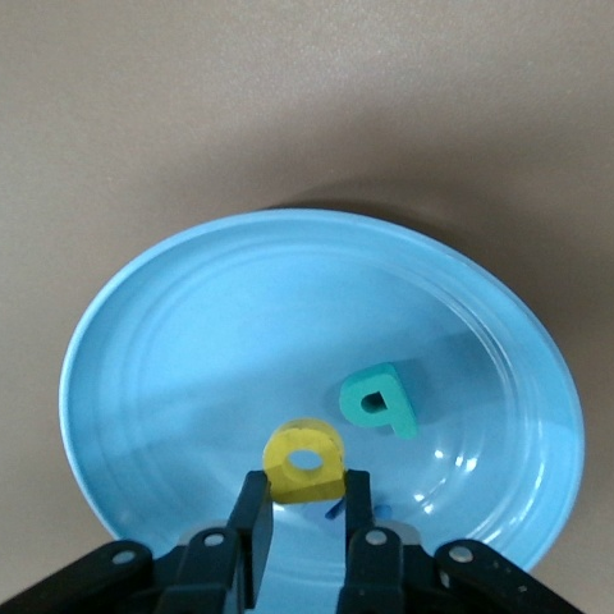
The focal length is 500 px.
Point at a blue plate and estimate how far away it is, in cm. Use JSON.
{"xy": [229, 333], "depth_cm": 19.2}
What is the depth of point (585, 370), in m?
0.191
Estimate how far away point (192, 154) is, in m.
0.170
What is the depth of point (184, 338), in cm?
19.3
